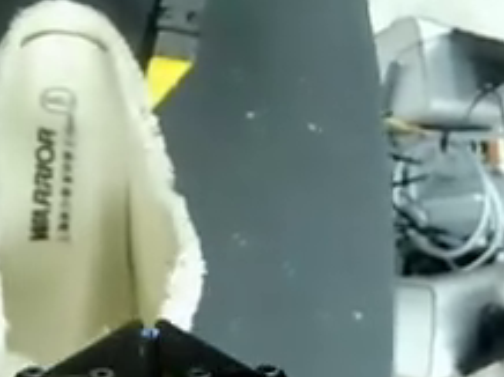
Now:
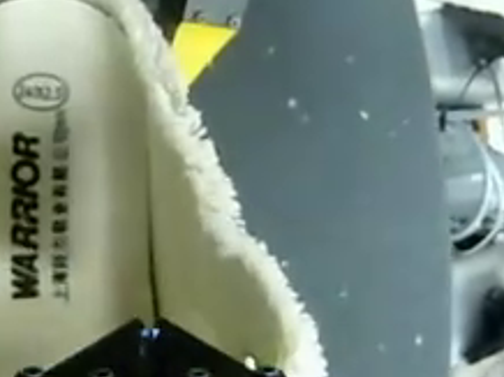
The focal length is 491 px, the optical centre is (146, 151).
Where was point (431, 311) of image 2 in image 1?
[373, 296]
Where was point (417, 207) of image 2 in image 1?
[361, 207]
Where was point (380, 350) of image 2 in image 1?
[323, 323]
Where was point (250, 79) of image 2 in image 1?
[217, 97]
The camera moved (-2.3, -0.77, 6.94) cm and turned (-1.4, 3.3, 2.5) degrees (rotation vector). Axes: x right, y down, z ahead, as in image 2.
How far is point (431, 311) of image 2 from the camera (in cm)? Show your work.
Match in image 1: (373, 296)
Lens distortion: too large to triangulate
Depth by eye: about 23.6 cm
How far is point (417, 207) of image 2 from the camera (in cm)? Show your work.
Match in image 1: (361, 207)
Lens distortion: too large to triangulate
Depth by eye: about 24.0 cm
